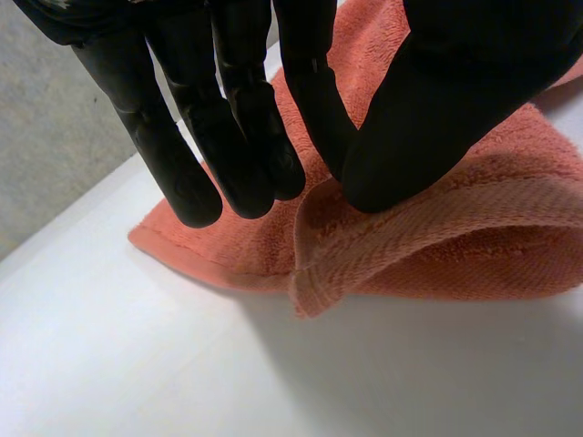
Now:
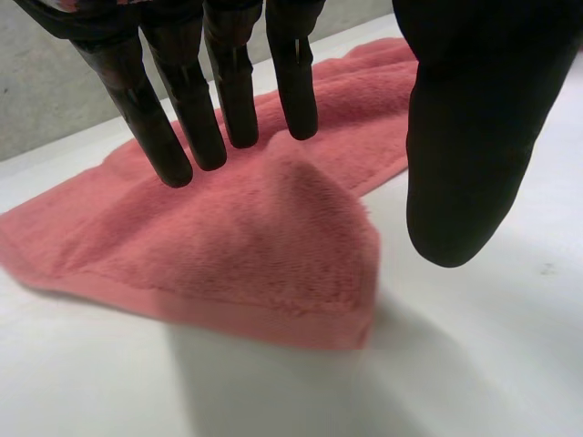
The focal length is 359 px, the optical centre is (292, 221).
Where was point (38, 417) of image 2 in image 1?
out of view
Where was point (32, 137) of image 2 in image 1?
[129, 142]
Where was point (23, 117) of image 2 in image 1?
[116, 124]
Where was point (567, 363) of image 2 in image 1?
out of view
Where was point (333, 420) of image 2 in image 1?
out of view
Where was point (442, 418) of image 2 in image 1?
out of view
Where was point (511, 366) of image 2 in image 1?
out of view
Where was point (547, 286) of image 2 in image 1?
out of view
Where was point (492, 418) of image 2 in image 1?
out of view
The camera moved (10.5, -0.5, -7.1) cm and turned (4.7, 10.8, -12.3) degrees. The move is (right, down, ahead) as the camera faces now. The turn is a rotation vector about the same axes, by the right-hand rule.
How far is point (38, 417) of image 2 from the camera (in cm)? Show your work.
Same point in image 1: out of view, so can't triangulate
Depth ≈ 15.7 cm
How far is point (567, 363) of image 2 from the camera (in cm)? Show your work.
Same point in image 1: out of view, so can't triangulate
Depth ≈ 14.5 cm
